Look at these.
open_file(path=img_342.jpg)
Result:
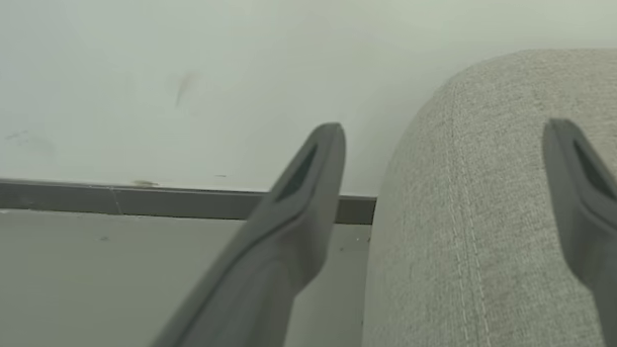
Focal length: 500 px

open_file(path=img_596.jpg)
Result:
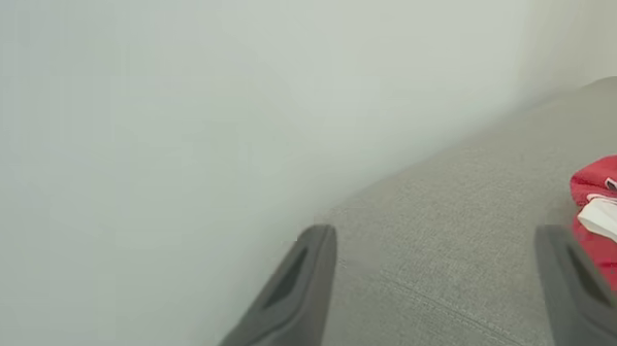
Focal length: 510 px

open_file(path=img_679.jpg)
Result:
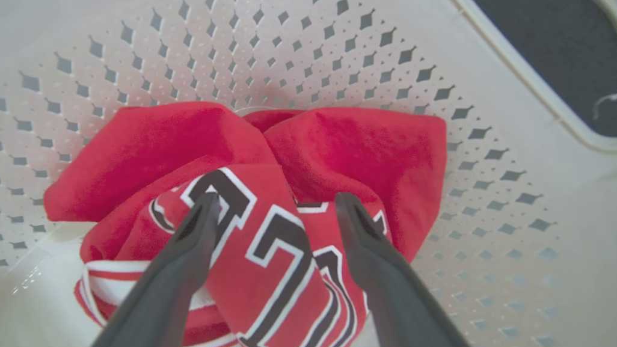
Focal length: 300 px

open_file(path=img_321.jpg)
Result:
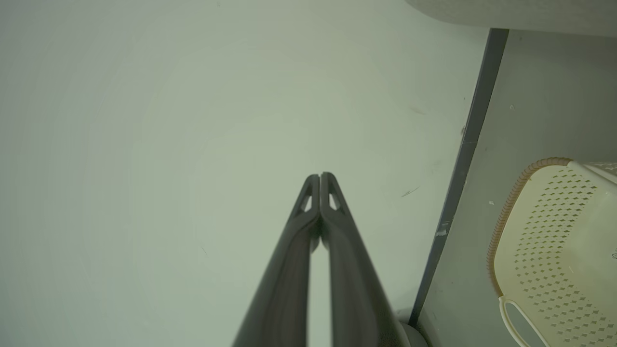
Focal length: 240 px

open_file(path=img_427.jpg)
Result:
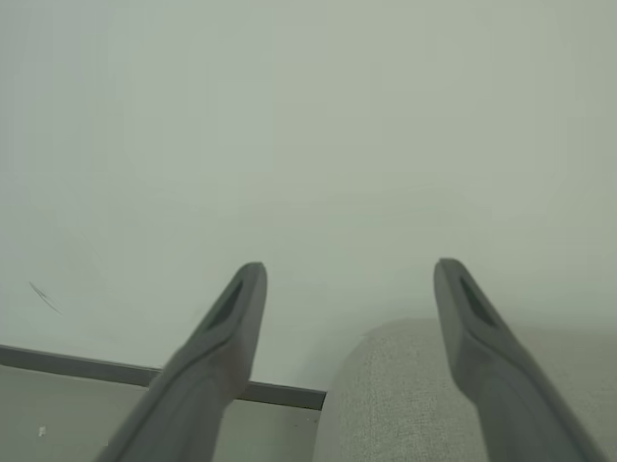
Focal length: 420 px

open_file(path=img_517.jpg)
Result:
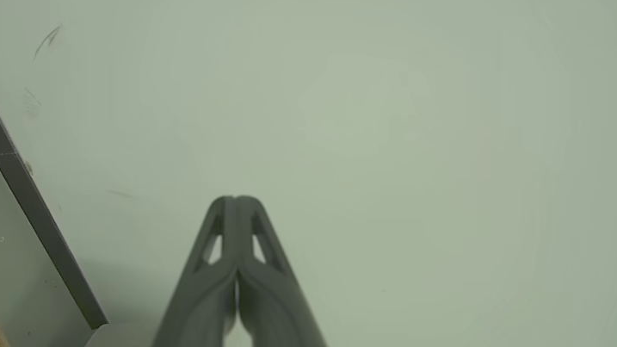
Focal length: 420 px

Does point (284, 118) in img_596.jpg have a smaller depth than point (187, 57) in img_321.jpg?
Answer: No.
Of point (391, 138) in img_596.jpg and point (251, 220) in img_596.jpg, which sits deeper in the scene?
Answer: Point (391, 138) in img_596.jpg.
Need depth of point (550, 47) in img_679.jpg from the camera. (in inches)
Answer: 8.0 inches.
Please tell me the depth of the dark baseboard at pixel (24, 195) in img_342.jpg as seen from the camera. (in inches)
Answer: 24.7 inches.
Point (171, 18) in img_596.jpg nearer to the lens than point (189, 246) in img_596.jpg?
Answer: Yes.
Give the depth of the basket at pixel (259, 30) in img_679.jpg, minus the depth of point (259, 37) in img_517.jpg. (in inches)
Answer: -13.9 inches.
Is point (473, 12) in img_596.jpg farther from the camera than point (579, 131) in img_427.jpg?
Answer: Yes.
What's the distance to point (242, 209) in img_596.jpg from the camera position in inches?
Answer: 22.9 inches.
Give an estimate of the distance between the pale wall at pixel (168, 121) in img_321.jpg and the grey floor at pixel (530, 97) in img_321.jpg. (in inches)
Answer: 28.5 inches.
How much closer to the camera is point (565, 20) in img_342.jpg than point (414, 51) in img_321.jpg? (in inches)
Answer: 4.1 inches.
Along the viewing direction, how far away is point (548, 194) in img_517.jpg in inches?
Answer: 24.6 inches.
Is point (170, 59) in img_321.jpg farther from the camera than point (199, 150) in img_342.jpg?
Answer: No.
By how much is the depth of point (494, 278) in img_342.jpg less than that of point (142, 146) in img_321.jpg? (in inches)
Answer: 13.8 inches.
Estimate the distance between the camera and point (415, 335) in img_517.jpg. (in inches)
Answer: 32.5 inches.
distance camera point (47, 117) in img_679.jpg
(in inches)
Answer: 4.4 inches.
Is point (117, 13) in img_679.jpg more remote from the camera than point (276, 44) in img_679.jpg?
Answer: No.
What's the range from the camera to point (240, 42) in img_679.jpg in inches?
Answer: 5.6 inches.
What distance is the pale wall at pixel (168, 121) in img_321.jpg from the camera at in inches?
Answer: 19.5 inches.
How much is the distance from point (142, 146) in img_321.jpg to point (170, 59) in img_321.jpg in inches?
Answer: 8.2 inches.
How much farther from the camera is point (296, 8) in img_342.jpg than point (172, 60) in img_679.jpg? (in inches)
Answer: 10.6 inches.
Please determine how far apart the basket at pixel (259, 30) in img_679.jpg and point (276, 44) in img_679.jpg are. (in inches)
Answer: 0.4 inches.
